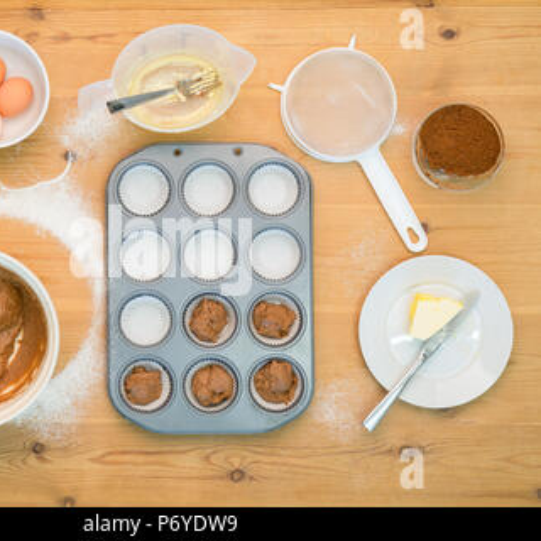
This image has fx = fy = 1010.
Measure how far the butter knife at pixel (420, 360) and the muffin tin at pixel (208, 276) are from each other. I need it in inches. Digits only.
10.8
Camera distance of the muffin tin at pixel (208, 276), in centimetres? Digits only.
124.3
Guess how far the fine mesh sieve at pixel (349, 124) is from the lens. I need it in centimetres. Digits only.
126.8
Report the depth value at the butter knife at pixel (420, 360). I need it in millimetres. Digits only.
1214
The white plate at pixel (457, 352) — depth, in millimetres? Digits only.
1237
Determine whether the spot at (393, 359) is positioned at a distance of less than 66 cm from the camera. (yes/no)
no
